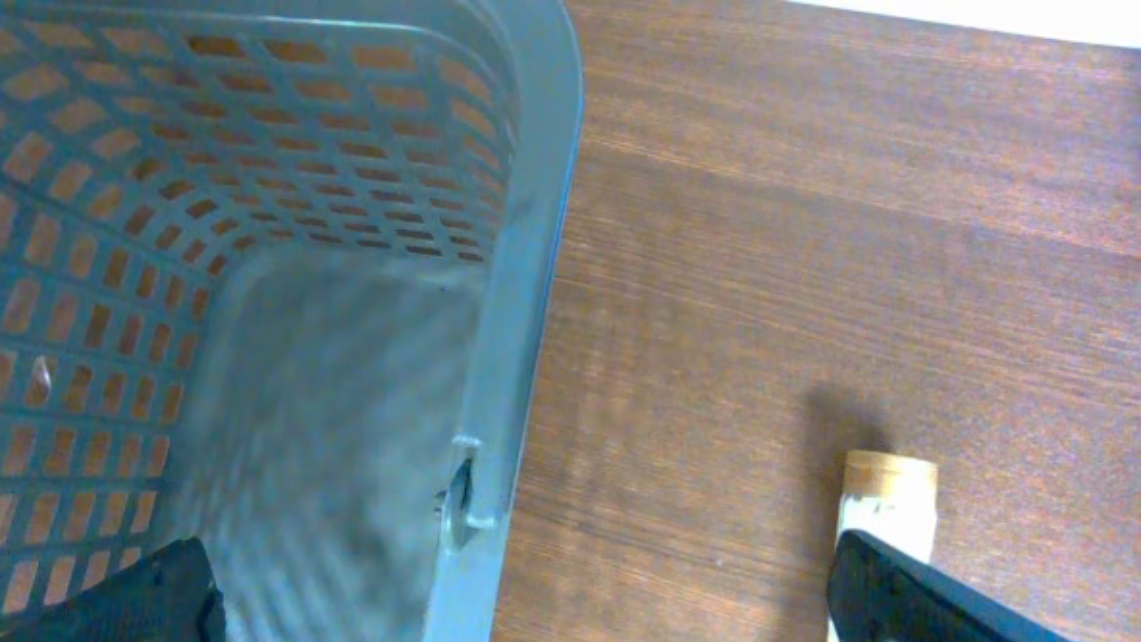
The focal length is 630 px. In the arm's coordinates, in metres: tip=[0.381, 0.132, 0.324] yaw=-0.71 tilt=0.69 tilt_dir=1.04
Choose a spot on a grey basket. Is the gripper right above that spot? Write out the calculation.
Grey basket: at (507, 386)
Going straight down, the gripper lands at: (596, 509)
Offset right in the image ≈ -0.010 m
Offset up in the image ≈ 0.035 m
Image right, in the arm's axes = (cos(yaw), sin(yaw)) = (cos(-0.71), sin(-0.71)) = (0.758, -0.652)
Image up, in the arm's axes = (-sin(yaw), cos(yaw)) = (0.652, 0.758)
Move = offset right · image right + offset up · image up = -0.010 · (0.758, -0.652) + 0.035 · (0.652, 0.758) = (0.015, 0.033) m
Goal = tip + move = (0.381, 0.132) + (0.015, 0.033) = (0.396, 0.165) m
Distance to move = √(0.015² + 0.033²) = 0.036 m
Lined up (within 0.02 m)? 0.036 ≥ 0.02, so no
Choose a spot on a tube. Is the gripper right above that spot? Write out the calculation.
Tube: at (889, 490)
Going straight down, the gripper lands at: (596, 509)
Offset right in the image ≈ 0.170 m
Offset up in the image ≈ 0.013 m
Image right, in the arm's axes = (cos(yaw), sin(yaw)) = (cos(-0.71), sin(-0.71)) = (0.758, -0.652)
Image up, in the arm's axes = (-sin(yaw), cos(yaw)) = (0.652, 0.758)
Move = offset right · image right + offset up · image up = 0.170 · (0.758, -0.652) + 0.013 · (0.652, 0.758) = (0.137, -0.101) m
Goal = tip + move = (0.381, 0.132) + (0.137, -0.101) = (0.518, 0.031) m
Distance to move = √(0.137² + (-0.101)²) = 0.170 m
Lined up (within 0.02 m)? 0.170 ≥ 0.02, so no
